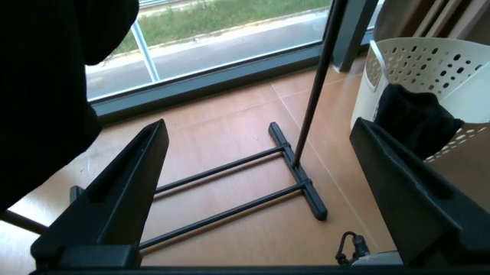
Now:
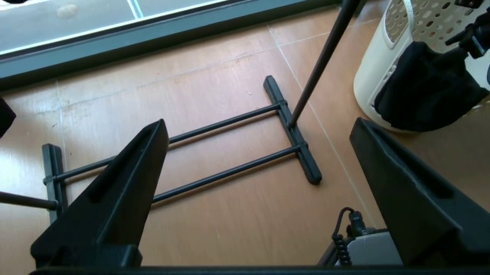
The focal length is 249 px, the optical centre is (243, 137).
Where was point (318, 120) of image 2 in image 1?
[321, 161]
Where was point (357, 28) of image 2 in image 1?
[349, 81]
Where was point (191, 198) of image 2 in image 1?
[203, 236]
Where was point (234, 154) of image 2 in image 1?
[243, 193]
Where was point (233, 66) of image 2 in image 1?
[240, 116]
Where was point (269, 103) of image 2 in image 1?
[273, 146]
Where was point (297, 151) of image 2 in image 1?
[302, 188]
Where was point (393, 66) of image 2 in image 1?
[377, 106]
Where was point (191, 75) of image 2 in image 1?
[203, 124]
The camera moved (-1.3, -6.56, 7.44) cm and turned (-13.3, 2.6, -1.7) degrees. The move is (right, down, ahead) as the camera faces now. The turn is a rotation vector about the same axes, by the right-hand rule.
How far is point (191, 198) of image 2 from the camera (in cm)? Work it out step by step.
In image 1: (203, 236)
Lens distortion: small
Corrected for the turn = (203, 236) rotated by (13.3, -2.6, 1.7) degrees = (192, 173)
Disparity in y = 173 − 198 = -25 px
Pixels from centre = 173 − 137 = 36 px
Depth = (focal length × move down − pixels from centre × move ahead) ÷ disparity = (249 × (-6.56) − 36 × 7.44) ÷ (-25) = (-1633.44 − 267.84) ÷ (-25) = -1901.28 ÷ (-25) = 76.1 cm
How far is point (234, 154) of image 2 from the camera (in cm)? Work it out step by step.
In image 1: (243, 193)
Lens distortion: small
Corrected for the turn = (243, 193) rotated by (13.3, -2.6, 1.7) degrees = (231, 134)
Disparity in y = 134 − 154 = -20 px
Pixels from centre = 134 − 137 = -3 px
Depth = (focal length × move down − pixels from centre × move ahead) ÷ disparity = (249 × (-6.56) − (-3) × 7.44) ÷ (-20) = (-1633.44 − (-22.32)) ÷ (-20) = -1611.12 ÷ (-20) = 80.6 cm
